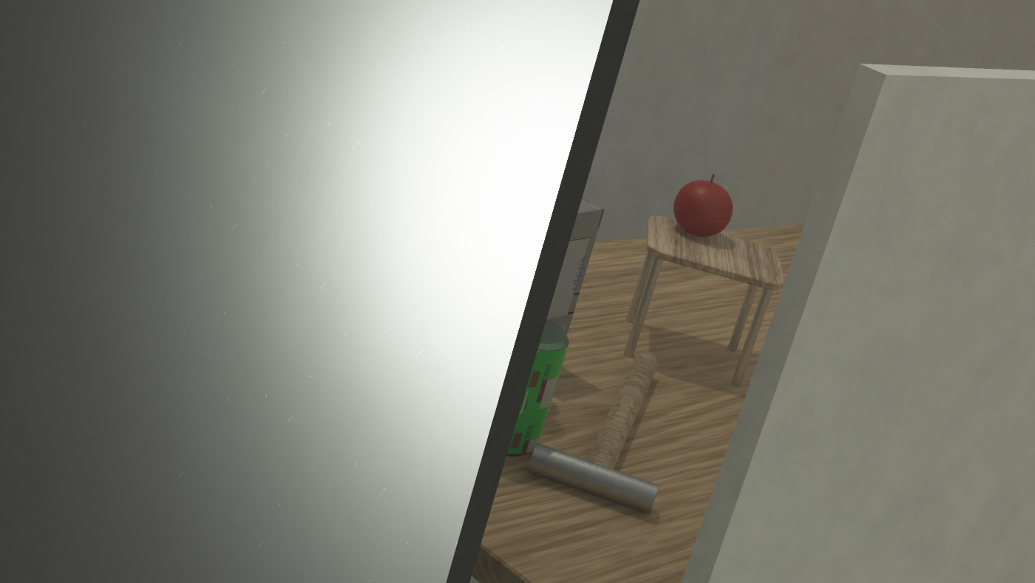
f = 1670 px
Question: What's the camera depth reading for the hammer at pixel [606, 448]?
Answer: about 4.8ft

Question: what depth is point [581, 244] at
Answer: about 5.3ft

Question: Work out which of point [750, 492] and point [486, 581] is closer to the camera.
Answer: point [750, 492]

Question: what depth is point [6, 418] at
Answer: about 4.0ft

